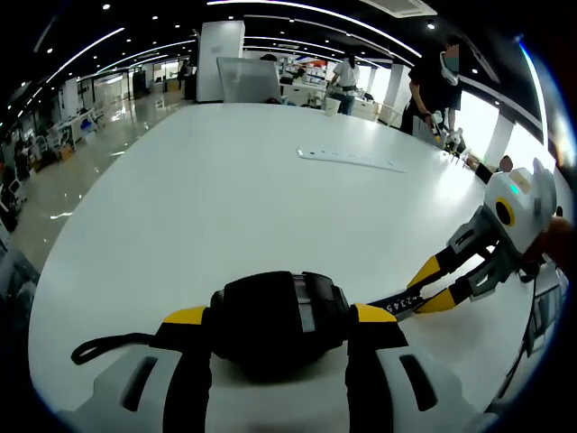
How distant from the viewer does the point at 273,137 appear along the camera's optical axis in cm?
45.4

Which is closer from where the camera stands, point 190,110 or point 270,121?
point 270,121

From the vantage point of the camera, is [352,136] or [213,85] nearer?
[352,136]

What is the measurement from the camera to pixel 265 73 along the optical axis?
93.1 cm

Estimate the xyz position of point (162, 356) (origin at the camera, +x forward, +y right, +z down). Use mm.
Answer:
(49, -49, 56)

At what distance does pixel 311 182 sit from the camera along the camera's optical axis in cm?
31.9

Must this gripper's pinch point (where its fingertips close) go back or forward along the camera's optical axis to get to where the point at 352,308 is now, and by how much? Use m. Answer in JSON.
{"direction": "back", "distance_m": 0.021}

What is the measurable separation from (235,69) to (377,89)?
621.1 cm

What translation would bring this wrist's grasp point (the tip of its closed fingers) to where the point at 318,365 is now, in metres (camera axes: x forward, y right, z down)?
(0.010, 0.025, 0.067)

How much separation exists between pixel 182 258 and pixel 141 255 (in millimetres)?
57

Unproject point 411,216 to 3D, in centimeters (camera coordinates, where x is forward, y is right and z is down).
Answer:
(29.5, 23.4, -0.6)

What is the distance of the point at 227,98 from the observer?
806 mm

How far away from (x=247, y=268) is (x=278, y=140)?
35.6 cm

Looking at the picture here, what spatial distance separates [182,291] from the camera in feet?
0.513

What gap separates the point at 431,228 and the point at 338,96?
2.924 meters

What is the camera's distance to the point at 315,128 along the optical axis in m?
0.568

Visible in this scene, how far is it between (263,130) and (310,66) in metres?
6.076

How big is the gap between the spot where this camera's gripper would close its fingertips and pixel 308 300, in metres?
0.042

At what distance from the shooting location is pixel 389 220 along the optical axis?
276 mm

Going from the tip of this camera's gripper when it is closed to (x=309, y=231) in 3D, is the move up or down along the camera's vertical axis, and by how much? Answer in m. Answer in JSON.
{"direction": "up", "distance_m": 0.043}

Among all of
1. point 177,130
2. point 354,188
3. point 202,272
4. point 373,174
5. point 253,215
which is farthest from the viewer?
point 177,130

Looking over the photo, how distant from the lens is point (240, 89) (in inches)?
33.84

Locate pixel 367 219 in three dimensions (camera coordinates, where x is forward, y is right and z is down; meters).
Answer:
(0.269, 0.125, 0.001)

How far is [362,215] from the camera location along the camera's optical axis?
275 mm

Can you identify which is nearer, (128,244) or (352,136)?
(128,244)

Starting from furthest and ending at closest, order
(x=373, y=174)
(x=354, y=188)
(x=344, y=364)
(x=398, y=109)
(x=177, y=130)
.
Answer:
(x=398, y=109)
(x=177, y=130)
(x=373, y=174)
(x=354, y=188)
(x=344, y=364)

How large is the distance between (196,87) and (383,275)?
607.4cm
